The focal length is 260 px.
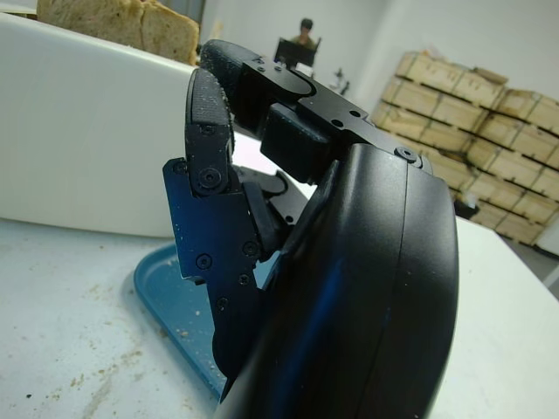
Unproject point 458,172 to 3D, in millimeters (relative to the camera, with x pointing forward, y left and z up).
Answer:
(3034, -2166, 393)

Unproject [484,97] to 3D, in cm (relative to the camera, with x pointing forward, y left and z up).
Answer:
(264.4, -216.3, 111.0)

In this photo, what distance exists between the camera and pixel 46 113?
0.605ft

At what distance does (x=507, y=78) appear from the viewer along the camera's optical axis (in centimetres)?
256.3

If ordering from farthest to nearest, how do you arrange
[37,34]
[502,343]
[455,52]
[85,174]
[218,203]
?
[455,52]
[502,343]
[85,174]
[37,34]
[218,203]

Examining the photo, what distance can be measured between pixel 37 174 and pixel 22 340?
0.13 metres

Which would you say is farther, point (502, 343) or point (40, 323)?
point (502, 343)

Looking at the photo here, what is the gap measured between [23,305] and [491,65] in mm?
3675

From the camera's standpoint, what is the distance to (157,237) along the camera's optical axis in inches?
11.19

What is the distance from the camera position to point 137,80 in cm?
18.0

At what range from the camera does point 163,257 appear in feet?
0.85

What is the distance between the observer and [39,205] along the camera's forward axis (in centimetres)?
23.1

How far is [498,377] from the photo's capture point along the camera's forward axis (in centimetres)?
26.7

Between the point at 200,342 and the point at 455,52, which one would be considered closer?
the point at 200,342

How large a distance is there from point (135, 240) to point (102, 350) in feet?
0.38

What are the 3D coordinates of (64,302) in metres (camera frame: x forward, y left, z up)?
(0.201, 0.160, -0.074)

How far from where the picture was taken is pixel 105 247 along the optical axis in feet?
0.84

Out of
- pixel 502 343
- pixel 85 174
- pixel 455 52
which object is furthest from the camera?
pixel 455 52

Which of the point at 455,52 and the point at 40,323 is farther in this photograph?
the point at 455,52

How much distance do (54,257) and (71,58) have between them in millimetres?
166

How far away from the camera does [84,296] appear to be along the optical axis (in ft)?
0.69

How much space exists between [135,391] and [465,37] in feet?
11.81

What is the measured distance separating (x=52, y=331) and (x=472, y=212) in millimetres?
3853
